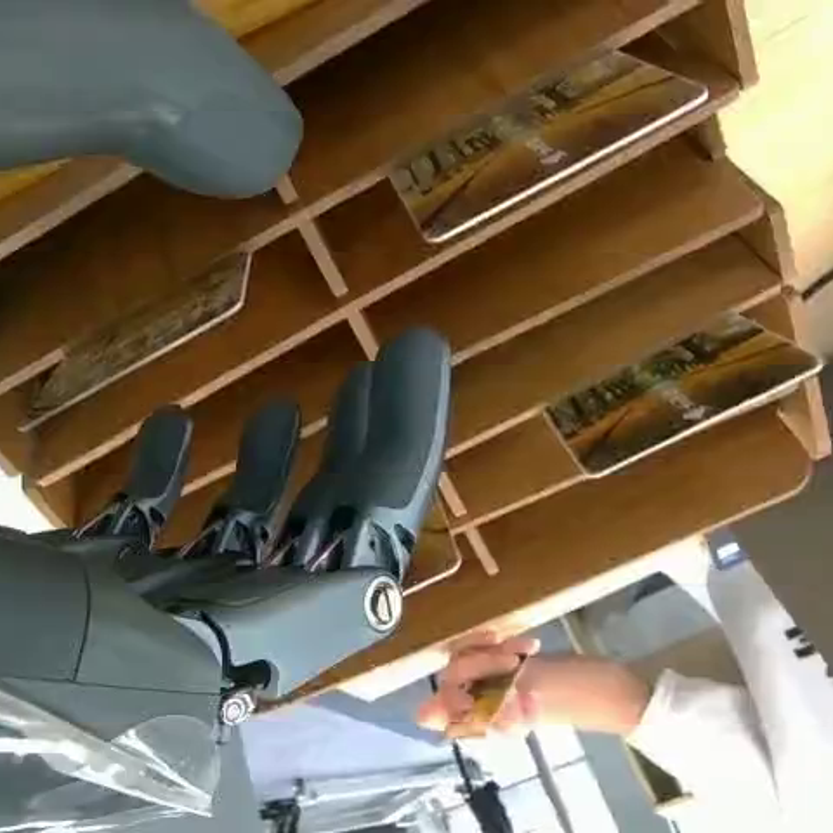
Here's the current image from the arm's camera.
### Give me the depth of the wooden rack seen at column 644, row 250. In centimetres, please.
Around 18.6 centimetres

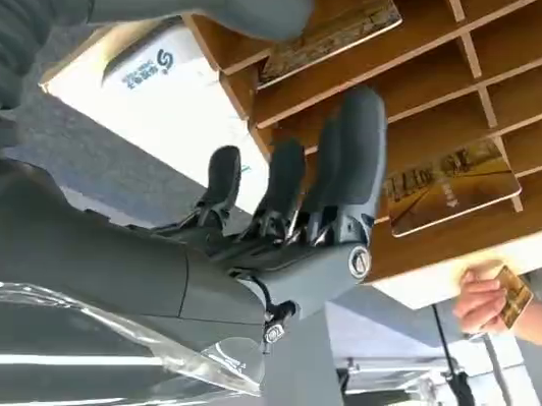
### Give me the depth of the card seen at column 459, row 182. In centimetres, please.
Around 17.8 centimetres

